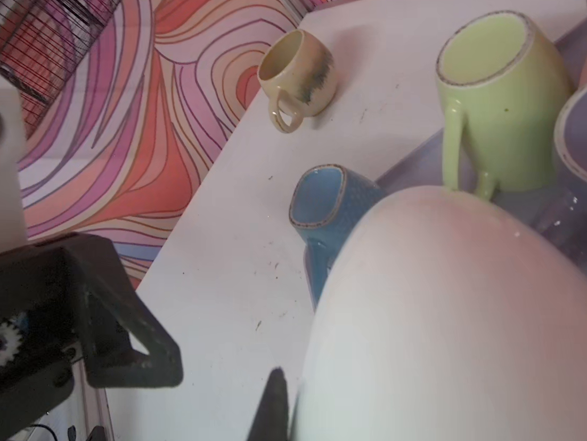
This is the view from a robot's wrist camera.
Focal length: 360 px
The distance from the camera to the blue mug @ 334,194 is 25.1 cm.
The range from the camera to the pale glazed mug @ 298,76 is 44.9 cm.
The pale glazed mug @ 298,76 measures 9.8 cm across.
